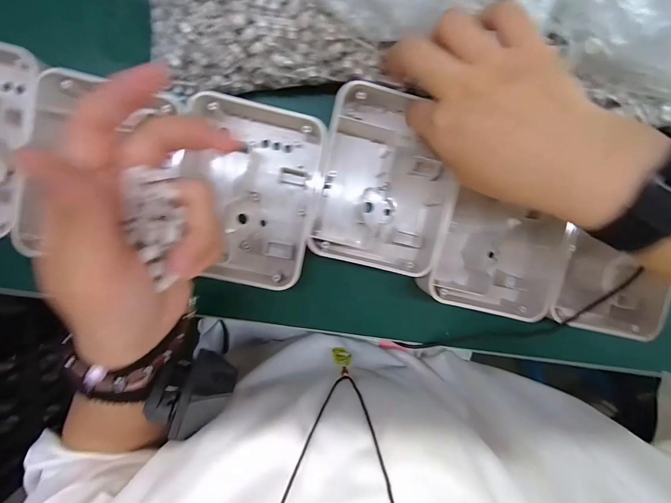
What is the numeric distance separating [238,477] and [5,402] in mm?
262

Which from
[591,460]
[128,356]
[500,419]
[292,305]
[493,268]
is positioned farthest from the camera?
[292,305]

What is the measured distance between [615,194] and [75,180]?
0.220 m

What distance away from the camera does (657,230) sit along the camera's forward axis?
0.153 meters

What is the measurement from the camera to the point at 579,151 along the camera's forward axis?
0.161 metres

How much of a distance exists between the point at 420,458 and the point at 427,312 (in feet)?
0.534

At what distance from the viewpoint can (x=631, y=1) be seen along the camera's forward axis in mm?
187

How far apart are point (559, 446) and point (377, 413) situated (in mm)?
111

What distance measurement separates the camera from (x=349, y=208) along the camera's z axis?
28.4 cm

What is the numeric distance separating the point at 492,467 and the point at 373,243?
0.566 feet

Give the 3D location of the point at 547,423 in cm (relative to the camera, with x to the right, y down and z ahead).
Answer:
(13.9, 11.3, 22.5)

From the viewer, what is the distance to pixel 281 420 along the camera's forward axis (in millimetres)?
223

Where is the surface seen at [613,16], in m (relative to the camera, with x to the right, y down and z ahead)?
(0.160, -0.135, 0.197)

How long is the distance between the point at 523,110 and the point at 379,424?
7.89 inches

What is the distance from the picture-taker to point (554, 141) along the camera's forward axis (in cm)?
16.6

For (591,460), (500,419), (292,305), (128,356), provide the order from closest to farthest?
(128,356)
(591,460)
(500,419)
(292,305)

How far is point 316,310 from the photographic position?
0.342m

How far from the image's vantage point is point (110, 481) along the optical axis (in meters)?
0.208

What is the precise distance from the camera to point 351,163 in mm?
280

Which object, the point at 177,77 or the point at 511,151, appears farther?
the point at 177,77

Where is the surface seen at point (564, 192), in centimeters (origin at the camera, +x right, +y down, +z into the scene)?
(11.1, -2.9, 16.6)

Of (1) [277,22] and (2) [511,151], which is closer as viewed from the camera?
(2) [511,151]
